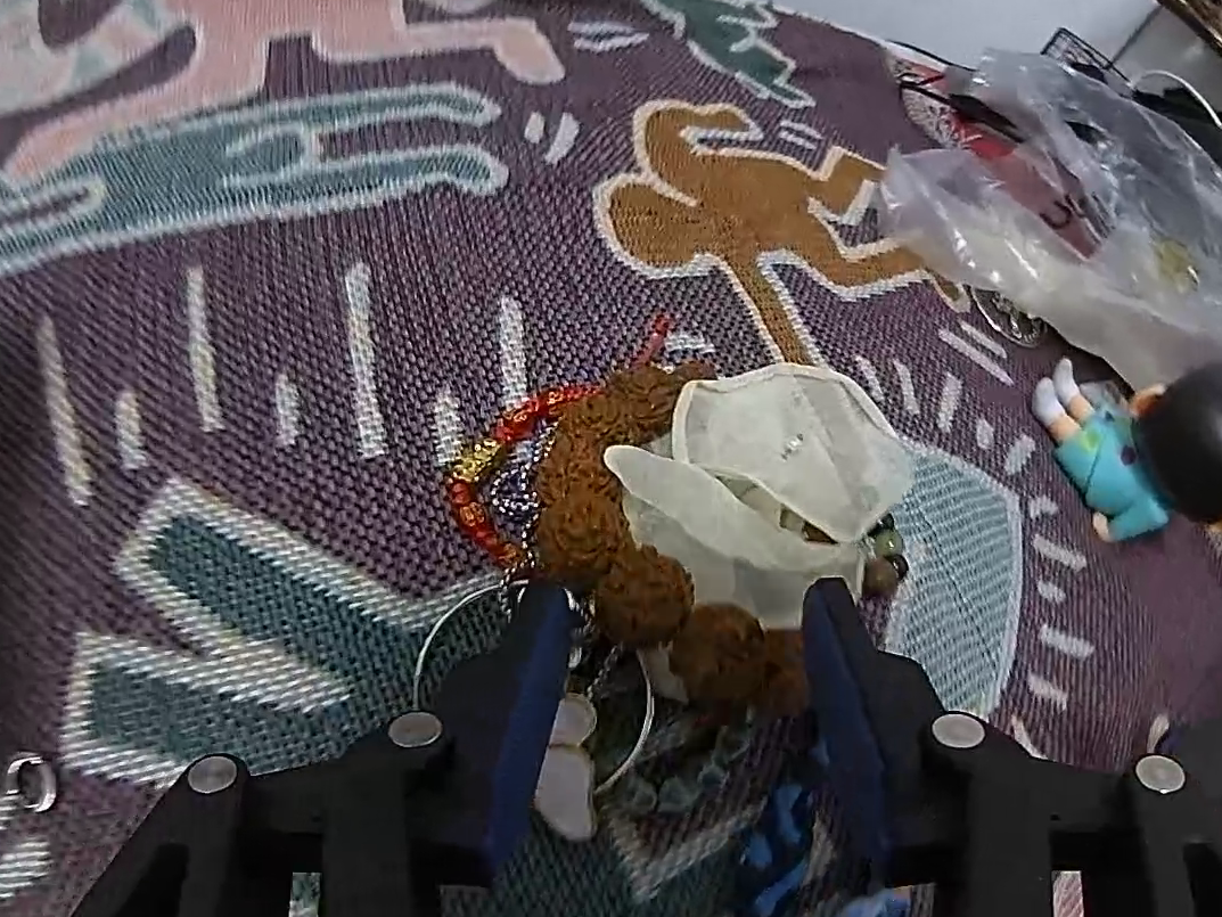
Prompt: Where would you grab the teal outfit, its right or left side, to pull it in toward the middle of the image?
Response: left

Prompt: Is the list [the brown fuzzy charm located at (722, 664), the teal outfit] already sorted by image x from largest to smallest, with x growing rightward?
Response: no

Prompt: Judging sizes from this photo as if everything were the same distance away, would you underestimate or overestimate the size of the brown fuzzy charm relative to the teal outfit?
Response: overestimate

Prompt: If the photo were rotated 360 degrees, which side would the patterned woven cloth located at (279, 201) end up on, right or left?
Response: left

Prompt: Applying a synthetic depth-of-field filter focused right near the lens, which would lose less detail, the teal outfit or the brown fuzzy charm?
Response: the brown fuzzy charm

